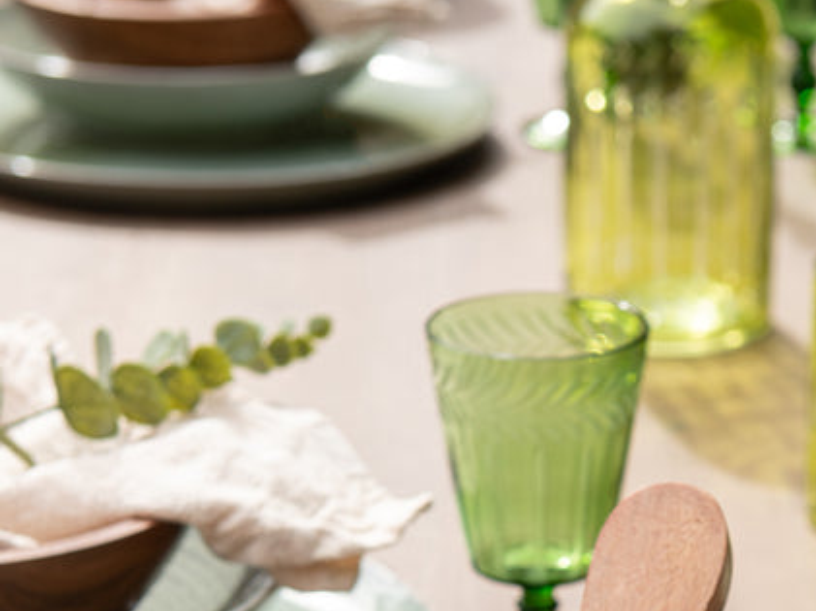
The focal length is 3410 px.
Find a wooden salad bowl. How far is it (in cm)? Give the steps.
Position in the image: (165, 28)
Endpoints: (30, 16), (309, 39)
Size in the image = √((309 - 30)² + (39 - 16)²) = 280 px
Physical size ≈ 15.5 cm
Depth = focal length × physical size / size in the image = 3410 × 15.5 / 280 = 188.8 cm
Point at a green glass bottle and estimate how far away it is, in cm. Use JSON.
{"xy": [673, 109], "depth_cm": 166.9}
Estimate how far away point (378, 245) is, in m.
1.82
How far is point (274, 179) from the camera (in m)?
1.87
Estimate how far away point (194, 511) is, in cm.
121.7
